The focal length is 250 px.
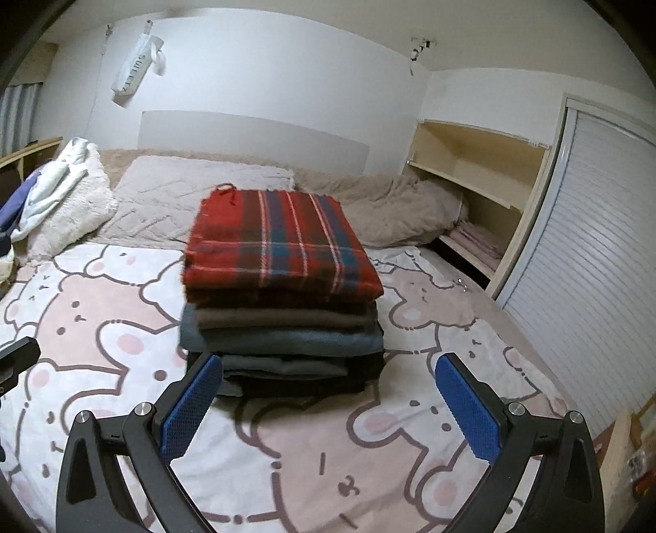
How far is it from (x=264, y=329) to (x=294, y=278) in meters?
0.069

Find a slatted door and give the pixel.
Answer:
[582,230]

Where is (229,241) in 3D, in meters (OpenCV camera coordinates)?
(-0.124, -0.049, 0.292)

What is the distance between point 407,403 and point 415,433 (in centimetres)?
6.5

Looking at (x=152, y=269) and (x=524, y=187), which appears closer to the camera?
(x=152, y=269)

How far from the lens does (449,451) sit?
1.070 feet

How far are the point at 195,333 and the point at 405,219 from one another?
0.944 metres

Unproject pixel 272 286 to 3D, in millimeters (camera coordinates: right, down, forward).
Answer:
(-64, 6, 279)

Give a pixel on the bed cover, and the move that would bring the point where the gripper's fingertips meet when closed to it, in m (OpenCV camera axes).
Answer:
(123,340), offset (-0.390, 0.075, 0.218)

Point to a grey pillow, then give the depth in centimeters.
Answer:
(197, 196), 68.2 centimeters

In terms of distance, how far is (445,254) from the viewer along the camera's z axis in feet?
3.390

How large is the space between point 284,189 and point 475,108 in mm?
926

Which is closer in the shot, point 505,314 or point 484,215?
point 505,314

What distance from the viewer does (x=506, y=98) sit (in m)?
0.628

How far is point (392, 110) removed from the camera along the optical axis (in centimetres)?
108.5

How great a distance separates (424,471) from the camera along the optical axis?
0.292m

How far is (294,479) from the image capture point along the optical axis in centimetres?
25.8

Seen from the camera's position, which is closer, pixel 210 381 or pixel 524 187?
pixel 210 381

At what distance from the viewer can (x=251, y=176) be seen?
79.2 centimetres

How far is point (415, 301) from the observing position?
72.6 cm
